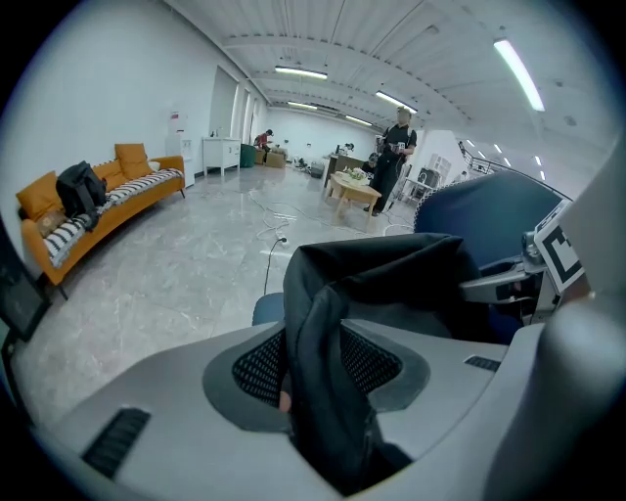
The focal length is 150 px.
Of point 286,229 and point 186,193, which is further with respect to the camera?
point 186,193

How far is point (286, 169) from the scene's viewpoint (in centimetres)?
428.3

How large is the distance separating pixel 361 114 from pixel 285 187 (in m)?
4.535

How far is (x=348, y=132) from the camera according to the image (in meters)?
4.601

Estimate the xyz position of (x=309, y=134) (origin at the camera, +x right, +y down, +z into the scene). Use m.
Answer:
(-0.144, -4.258, 4.686)

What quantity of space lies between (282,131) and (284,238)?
220.80 inches

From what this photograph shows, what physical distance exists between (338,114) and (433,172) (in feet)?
12.373

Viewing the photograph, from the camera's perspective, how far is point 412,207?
12.184 feet

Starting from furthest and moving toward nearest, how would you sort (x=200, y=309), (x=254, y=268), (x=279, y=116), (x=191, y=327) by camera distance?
(x=279, y=116) > (x=254, y=268) > (x=200, y=309) > (x=191, y=327)

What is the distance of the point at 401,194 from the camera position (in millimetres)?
4289

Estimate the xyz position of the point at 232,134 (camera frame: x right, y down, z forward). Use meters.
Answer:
(-2.236, -3.169, 3.175)

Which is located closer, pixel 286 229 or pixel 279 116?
pixel 286 229

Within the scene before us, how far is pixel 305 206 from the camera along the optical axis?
1.873 metres

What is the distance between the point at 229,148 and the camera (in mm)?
2442

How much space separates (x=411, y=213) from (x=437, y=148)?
3.126 m

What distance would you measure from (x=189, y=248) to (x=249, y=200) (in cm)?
106.3

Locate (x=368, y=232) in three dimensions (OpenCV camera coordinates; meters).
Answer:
(0.634, -0.196, 1.649)

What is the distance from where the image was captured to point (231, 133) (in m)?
3.076

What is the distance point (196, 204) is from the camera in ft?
4.557

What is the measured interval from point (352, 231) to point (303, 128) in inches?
206.11

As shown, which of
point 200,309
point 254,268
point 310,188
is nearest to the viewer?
point 200,309

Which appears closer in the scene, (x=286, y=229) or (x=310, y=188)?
(x=286, y=229)

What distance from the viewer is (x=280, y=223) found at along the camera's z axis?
1.382 meters
